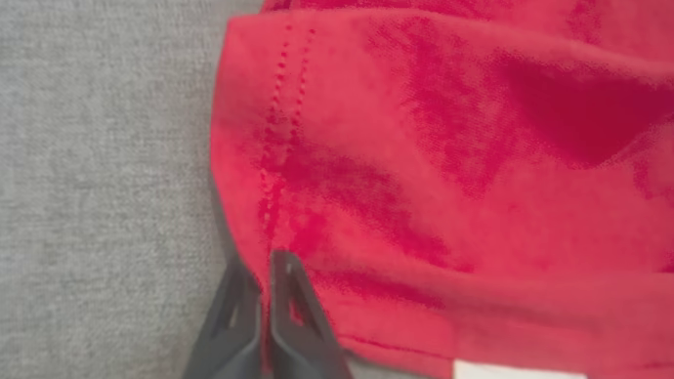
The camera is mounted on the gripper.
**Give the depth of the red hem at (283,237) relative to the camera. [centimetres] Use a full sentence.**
The red hem at (283,237) sits 10.3 cm from the camera.

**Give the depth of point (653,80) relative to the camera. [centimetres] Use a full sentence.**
Point (653,80) sits 12.0 cm from the camera.

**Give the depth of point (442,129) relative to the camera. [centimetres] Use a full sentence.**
Point (442,129) sits 11.8 cm from the camera.

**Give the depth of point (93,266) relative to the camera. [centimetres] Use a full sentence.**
Point (93,266) sits 8.8 cm from the camera.

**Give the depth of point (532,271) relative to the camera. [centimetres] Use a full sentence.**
Point (532,271) sits 12.1 cm from the camera.

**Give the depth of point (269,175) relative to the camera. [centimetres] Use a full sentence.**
Point (269,175) sits 10.4 cm from the camera.

